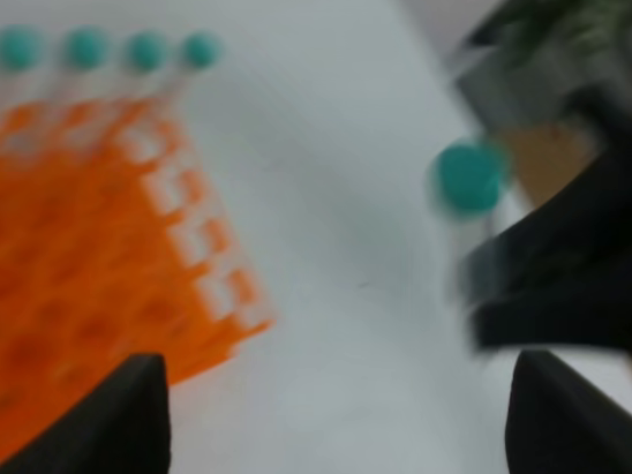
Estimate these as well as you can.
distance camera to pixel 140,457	11.8 centimeters.
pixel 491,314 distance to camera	19.0 centimeters.
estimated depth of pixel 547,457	11.7 centimeters.
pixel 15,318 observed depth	26.5 centimeters.
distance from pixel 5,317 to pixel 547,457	21.3 centimeters.
